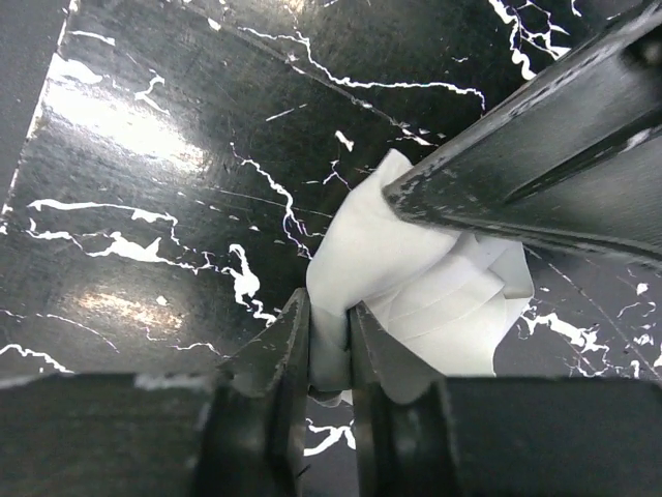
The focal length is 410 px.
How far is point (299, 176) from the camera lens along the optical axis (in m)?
0.144

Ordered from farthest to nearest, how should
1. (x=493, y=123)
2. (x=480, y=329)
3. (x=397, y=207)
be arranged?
1. (x=480, y=329)
2. (x=397, y=207)
3. (x=493, y=123)

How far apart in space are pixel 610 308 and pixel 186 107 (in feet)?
0.679

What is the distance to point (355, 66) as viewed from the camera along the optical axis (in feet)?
0.454

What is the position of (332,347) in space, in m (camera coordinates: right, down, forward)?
(-0.001, 0.031, 0.132)

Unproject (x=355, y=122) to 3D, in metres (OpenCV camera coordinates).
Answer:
(0.007, -0.046, 0.143)

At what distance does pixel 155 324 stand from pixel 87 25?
9.7 centimetres

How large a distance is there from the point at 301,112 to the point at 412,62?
0.143 feet

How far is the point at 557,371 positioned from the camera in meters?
0.198

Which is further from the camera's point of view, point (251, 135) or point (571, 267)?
point (571, 267)

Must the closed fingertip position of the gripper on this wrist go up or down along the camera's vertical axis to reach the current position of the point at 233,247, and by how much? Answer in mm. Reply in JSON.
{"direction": "up", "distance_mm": 21}

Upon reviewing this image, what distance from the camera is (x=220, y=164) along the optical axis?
13.7 cm

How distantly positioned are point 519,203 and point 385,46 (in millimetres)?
72

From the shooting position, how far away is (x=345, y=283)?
129mm

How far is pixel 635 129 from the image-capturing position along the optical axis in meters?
0.093

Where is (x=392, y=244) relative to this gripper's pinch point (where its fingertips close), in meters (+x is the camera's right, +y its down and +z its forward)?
(0.020, -0.022, -0.020)

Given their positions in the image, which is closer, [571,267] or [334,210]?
[334,210]

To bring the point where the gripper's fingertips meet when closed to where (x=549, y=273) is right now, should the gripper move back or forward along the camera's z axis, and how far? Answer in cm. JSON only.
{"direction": "forward", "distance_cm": 3.2}

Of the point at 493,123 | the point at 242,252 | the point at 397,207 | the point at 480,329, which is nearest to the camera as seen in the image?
the point at 493,123

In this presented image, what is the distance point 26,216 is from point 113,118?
42 mm

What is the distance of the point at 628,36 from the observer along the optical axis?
0.263 ft

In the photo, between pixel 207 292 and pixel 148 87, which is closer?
pixel 148 87

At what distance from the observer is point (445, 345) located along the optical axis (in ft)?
0.547

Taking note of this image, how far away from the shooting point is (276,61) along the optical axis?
0.434 feet

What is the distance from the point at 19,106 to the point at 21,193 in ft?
0.085

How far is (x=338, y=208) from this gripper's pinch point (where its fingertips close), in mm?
36

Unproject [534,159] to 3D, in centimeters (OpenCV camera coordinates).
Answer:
(5.1, -2.4, 10.4)
